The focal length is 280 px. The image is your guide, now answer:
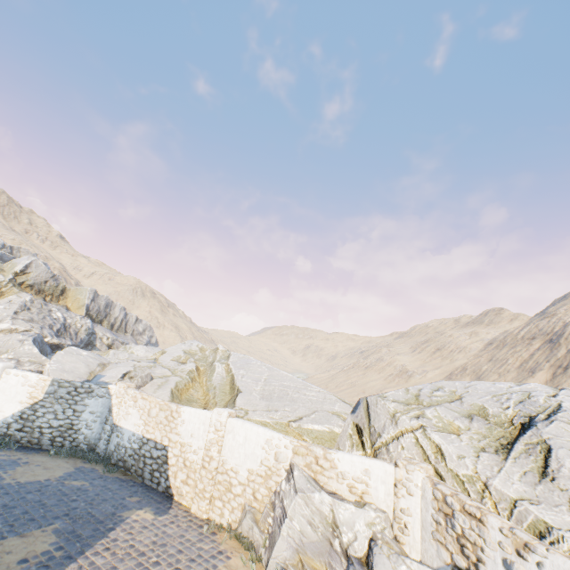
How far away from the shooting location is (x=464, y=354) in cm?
6681

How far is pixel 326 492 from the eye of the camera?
766 centimetres

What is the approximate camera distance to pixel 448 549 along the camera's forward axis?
18.7 feet

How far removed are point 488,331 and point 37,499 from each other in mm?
93698

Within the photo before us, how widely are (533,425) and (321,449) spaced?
642 cm

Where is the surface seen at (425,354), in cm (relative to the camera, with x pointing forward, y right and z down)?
(7688, 3784, 1886)

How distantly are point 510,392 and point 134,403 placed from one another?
640 inches

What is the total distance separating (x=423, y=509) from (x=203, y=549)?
19.3ft

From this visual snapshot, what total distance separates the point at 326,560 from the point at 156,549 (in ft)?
14.4

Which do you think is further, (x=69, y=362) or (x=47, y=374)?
(x=69, y=362)

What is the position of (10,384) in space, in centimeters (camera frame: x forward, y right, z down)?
(1335, -1287, 465)

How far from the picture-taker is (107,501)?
9297mm

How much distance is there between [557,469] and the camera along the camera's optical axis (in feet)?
22.0

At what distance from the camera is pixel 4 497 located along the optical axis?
8625mm

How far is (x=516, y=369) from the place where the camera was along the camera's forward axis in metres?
42.9

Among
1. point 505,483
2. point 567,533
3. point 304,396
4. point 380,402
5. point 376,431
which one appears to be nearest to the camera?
point 567,533

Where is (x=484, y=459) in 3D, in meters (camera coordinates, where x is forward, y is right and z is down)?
(7.32, 5.11, 4.47)

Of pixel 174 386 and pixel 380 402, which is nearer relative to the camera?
pixel 380 402

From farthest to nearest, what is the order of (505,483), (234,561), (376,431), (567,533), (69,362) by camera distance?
(69,362) → (376,431) → (234,561) → (505,483) → (567,533)

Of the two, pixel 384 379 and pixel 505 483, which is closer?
pixel 505 483

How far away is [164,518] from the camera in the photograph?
887 centimetres

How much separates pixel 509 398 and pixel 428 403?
3.27 m

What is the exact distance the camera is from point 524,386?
12.8 meters
